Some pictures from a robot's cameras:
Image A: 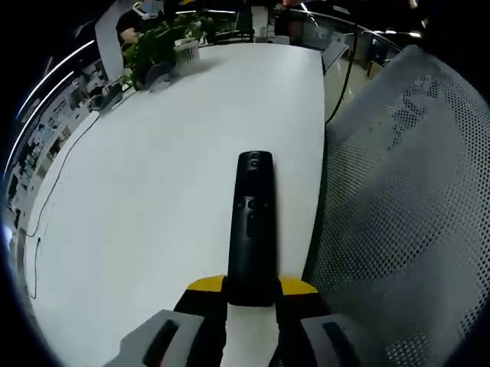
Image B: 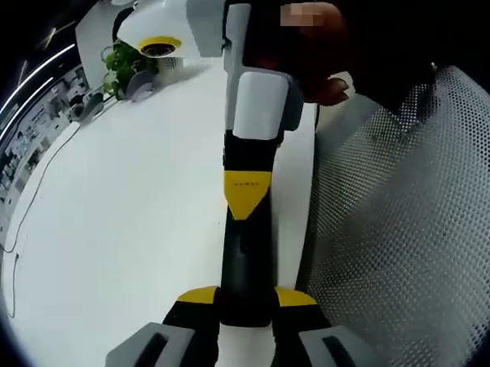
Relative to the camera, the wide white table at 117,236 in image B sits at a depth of 14.4 centimetres.
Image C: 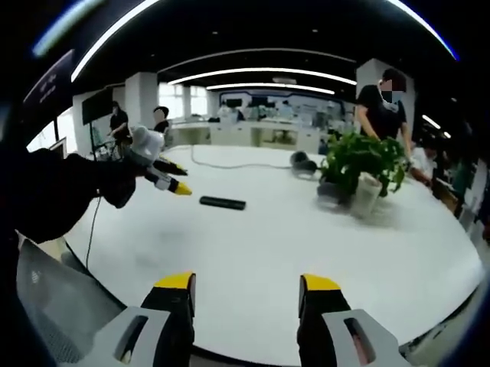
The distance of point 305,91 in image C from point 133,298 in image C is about 582.0 centimetres.
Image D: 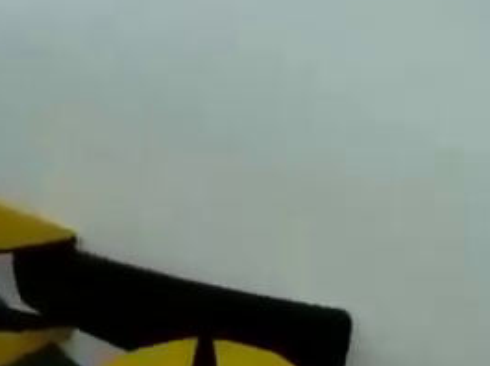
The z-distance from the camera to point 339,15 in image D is 13.4 centimetres.
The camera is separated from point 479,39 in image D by 11.7 centimetres.
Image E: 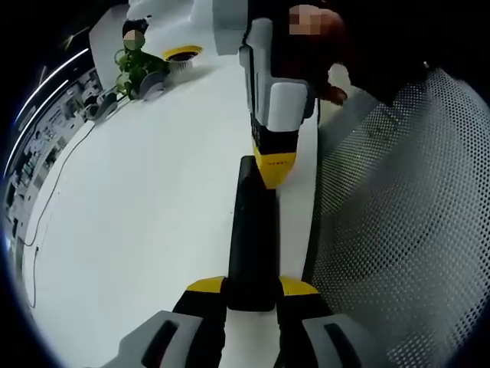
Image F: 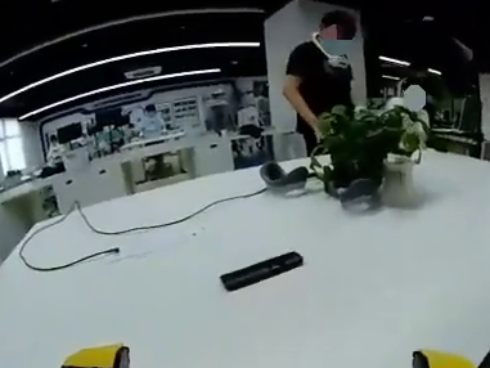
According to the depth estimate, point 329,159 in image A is 18.9 centimetres from the camera.
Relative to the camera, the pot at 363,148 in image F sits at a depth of 68.4 centimetres.
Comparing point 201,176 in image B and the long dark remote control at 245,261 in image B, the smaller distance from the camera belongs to the long dark remote control at 245,261 in image B.
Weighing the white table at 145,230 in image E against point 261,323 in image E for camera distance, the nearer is point 261,323 in image E.
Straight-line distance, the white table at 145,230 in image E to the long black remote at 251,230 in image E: 11.8 centimetres.
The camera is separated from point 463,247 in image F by 40.7 centimetres.
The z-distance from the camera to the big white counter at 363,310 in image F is 32.0 centimetres.
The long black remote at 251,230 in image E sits 13.6 centimetres from the camera.
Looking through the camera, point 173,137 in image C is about 282.4 centimetres away.
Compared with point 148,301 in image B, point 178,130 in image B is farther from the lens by 15.1 centimetres.
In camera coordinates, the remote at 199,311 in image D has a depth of 13.1 centimetres.
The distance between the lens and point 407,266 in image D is 12.4 centimetres.
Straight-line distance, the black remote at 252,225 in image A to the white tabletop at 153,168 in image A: 16.1 centimetres.
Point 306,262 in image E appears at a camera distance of 13.2 centimetres.
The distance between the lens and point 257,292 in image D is 13.9 centimetres.
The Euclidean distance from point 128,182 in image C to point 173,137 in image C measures 304.2 centimetres.
